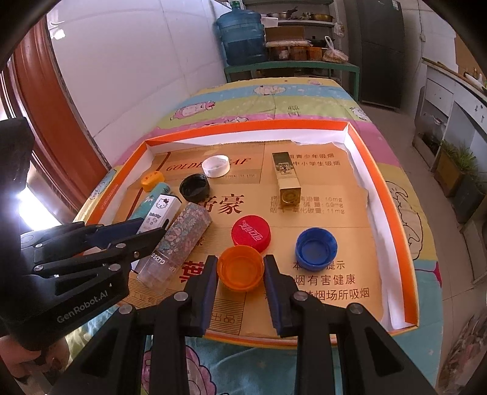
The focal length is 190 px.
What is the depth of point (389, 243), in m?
0.107
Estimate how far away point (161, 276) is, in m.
0.127
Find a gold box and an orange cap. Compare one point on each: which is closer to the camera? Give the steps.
Gold box: at (289, 188), depth: about 14.4 cm
Orange cap: at (240, 263), depth: about 12.0 cm
Comparison: 12.0 < 14.4
Closer to the camera: orange cap
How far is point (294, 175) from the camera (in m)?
0.153
